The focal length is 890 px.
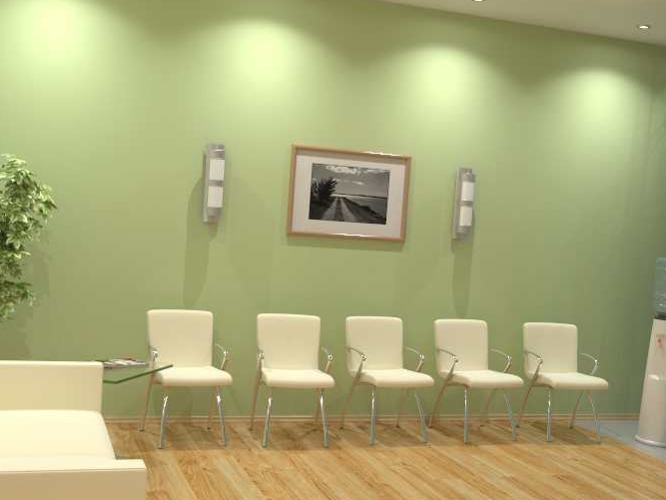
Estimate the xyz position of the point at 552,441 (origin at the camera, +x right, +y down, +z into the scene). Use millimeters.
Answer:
(1736, 1514, 6920)

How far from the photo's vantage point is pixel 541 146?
756cm

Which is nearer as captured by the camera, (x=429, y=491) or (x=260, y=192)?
(x=429, y=491)

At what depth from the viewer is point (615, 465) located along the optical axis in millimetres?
6310

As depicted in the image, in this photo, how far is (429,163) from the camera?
7.24 m

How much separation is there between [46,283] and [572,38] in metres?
4.73

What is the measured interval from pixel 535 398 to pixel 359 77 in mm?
3147

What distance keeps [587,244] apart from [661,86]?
1.56 m

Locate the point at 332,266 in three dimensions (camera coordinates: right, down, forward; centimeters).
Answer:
(-1, 14, 701)

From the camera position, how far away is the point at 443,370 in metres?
7.02

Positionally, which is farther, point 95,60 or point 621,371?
point 621,371

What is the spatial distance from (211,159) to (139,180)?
1.79 feet

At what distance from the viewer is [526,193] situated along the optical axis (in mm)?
7535

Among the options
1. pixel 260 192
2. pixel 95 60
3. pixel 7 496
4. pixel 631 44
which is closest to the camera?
pixel 7 496

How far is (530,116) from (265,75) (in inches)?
90.8

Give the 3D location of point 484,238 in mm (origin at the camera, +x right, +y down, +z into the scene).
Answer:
(1272, -99, 7434)

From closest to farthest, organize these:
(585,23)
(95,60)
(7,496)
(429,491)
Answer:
(7,496) → (429,491) → (95,60) → (585,23)

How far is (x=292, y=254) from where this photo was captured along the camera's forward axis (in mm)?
6903

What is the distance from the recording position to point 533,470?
6.02m

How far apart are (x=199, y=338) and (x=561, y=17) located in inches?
150

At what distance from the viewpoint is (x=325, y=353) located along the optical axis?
703 cm

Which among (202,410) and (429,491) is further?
(202,410)

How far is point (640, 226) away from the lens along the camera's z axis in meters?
7.93
